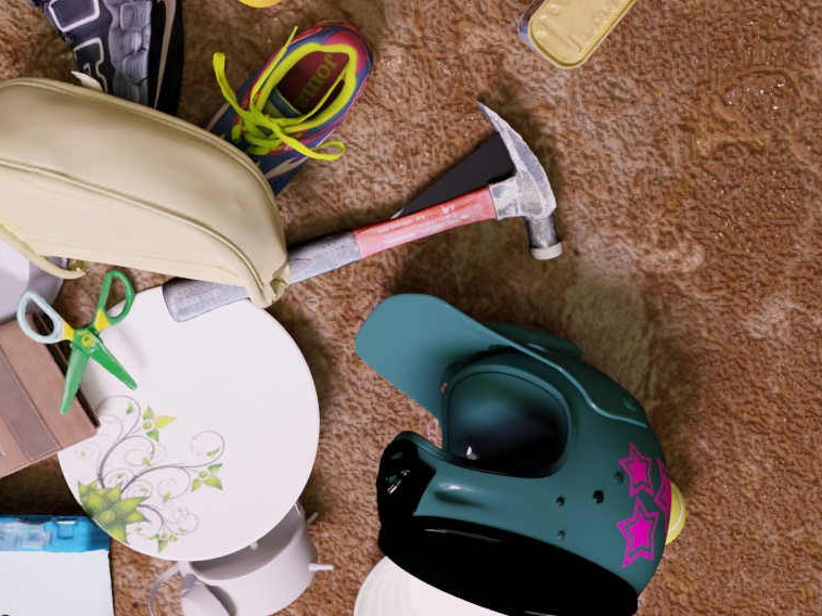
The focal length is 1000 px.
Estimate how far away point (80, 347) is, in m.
0.806
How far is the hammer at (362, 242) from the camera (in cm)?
81.0
